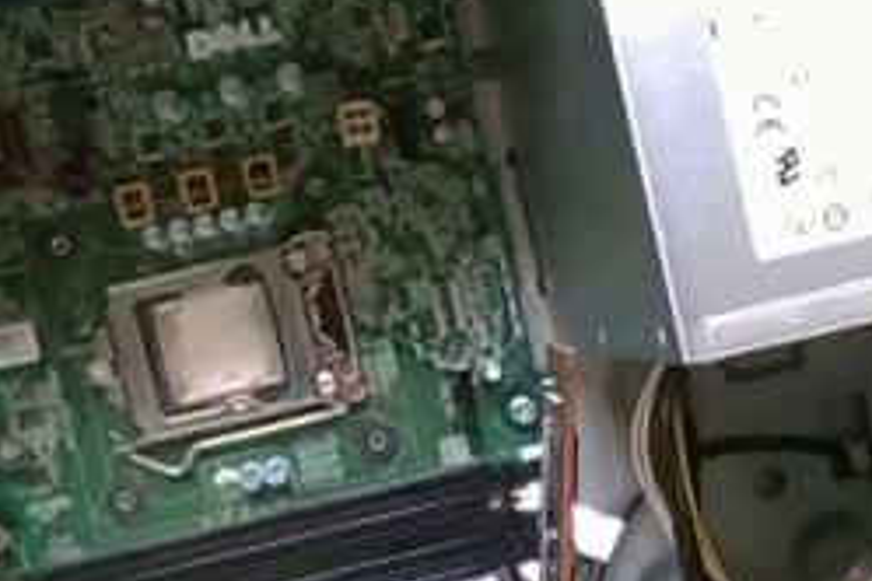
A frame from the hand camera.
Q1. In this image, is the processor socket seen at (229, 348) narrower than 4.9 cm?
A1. no

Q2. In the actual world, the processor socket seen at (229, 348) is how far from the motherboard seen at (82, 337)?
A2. roughly 4.2 cm

